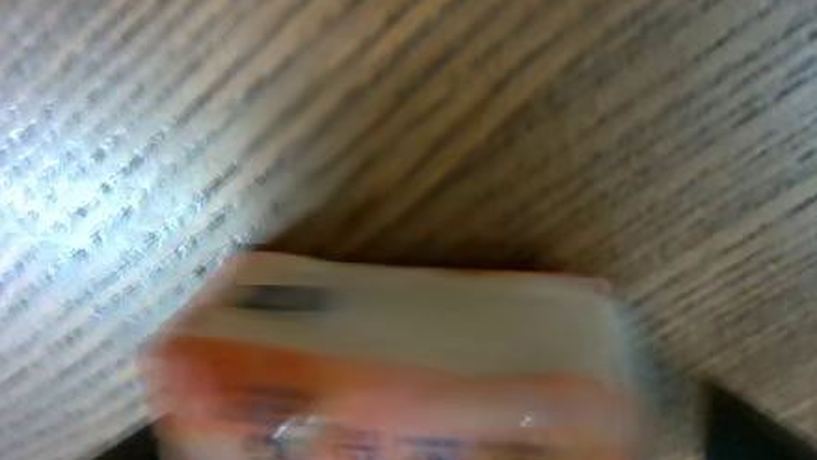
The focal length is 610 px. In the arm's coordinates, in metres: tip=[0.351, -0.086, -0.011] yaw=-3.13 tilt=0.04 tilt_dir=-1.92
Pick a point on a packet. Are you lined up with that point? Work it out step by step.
Packet: at (401, 401)
Spot straight below the gripper: (467, 398)
Gap right in the picture ≈ -0.008 m
Gap up in the picture ≈ 0.022 m
Picture right, in the arm's axes = (cos(yaw), sin(yaw)) = (cos(-3.13), sin(-3.13)) = (-1.000, -0.012)
Picture up, in the arm's axes = (-sin(yaw), cos(yaw)) = (0.012, -1.000)
Move = gap right · picture right + gap up · picture up = -0.008 · (-1.000, -0.012) + 0.022 · (0.012, -1.000) = (0.008, -0.022) m
Target = tip + move = (0.351, -0.086) + (0.008, -0.022) = (0.359, -0.108) m
Distance to move = √(0.008² + (-0.022)²) = 0.023 m
Lined up (within 0.02 m)? 0.023 ≥ 0.02, so no
